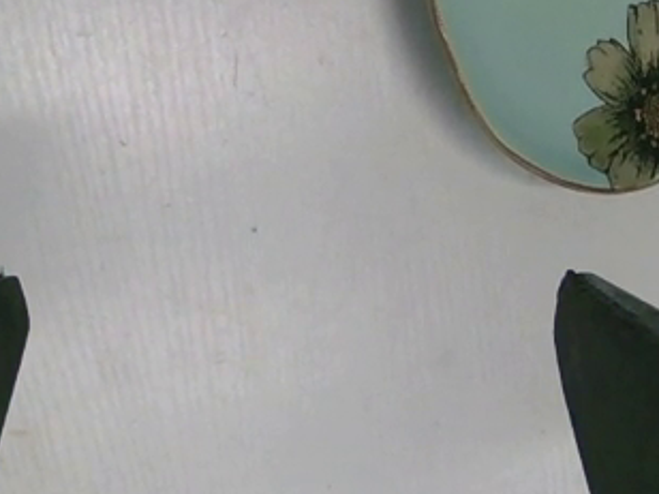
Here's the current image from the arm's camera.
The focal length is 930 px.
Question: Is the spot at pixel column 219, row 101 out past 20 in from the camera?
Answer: no

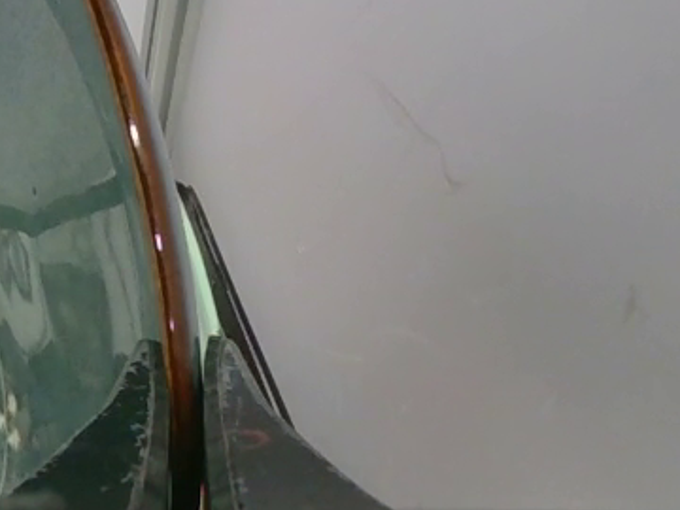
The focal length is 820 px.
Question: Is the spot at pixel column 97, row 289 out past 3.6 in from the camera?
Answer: yes

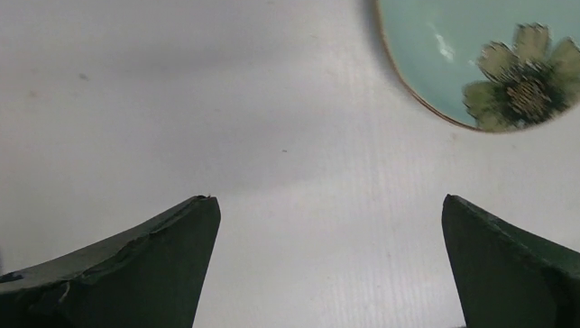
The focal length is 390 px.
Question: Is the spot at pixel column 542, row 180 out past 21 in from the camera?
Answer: no

